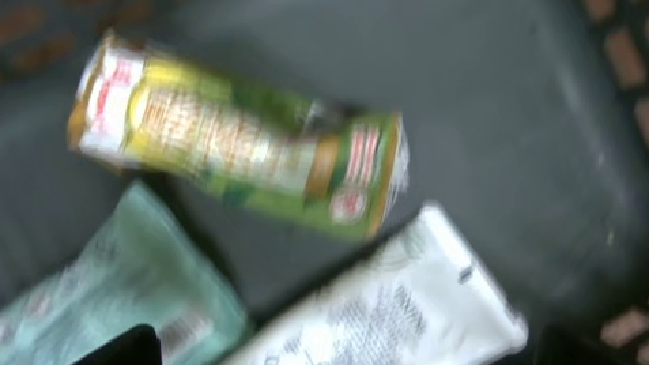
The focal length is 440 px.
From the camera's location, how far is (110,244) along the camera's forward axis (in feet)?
0.65

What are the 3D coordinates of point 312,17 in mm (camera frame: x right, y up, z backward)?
(-6, 82, -221)

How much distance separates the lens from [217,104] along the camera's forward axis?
6.75 inches

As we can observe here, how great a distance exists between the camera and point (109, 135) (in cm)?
17.6

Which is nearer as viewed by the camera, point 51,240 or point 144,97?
point 144,97

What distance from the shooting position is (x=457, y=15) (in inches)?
8.92

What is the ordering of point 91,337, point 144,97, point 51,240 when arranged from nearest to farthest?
point 144,97 → point 91,337 → point 51,240

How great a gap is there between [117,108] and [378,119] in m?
0.10

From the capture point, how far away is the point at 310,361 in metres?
0.19

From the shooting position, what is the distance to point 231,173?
0.17 m

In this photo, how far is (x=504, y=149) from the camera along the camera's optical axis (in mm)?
228

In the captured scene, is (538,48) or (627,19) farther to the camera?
(538,48)

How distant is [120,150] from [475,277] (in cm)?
16.6

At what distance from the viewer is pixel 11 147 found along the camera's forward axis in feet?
0.70

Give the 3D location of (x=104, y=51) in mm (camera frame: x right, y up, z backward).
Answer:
(-86, 51, -177)

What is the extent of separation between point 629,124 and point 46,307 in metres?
0.29

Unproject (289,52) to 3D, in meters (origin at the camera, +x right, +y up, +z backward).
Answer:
(-0.017, 0.064, -0.221)

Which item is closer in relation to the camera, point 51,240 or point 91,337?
point 91,337

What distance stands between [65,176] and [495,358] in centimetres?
23.1

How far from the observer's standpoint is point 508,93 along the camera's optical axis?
22.8cm

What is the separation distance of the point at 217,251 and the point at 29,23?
121mm

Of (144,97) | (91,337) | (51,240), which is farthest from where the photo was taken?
(51,240)

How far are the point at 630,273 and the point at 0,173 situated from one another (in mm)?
317
